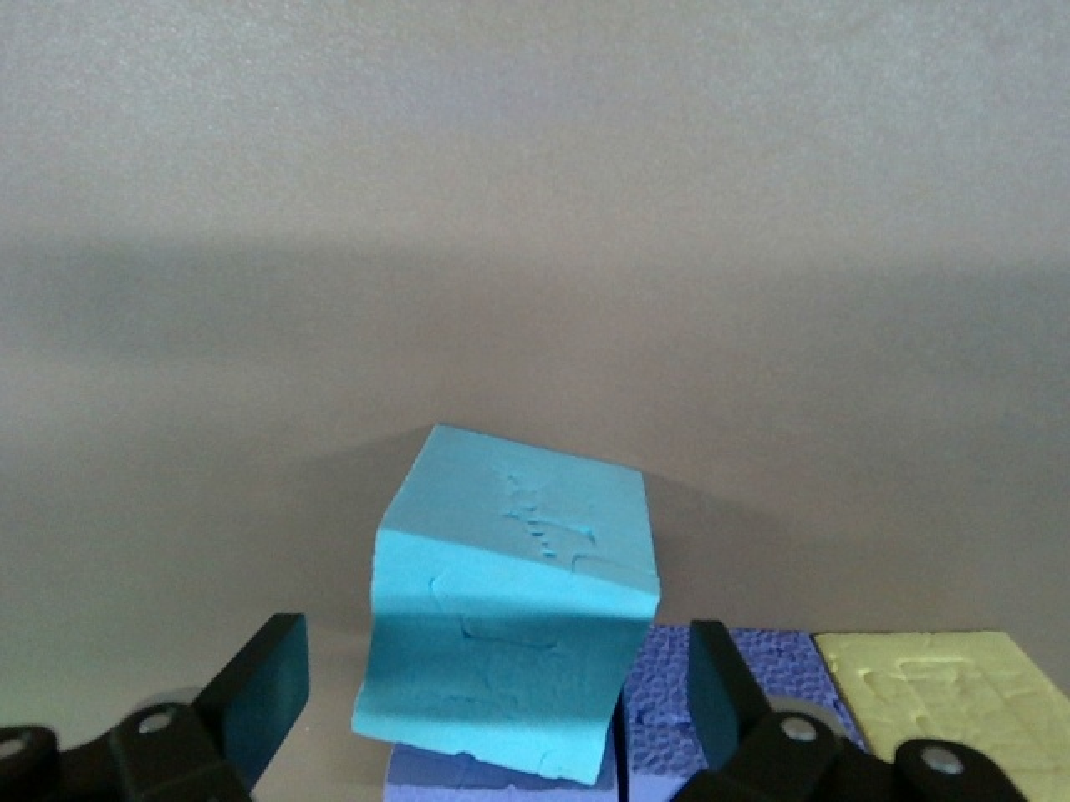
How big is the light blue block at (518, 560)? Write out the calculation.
Actual span ≈ 7.8 cm
Edges: (474, 756), (544, 450)
Span in pixels = sqrt((544 - 474)^2 + (756 - 450)^2) = 314 px
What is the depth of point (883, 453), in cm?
18.1
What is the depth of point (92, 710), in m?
0.236
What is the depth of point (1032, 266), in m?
0.161
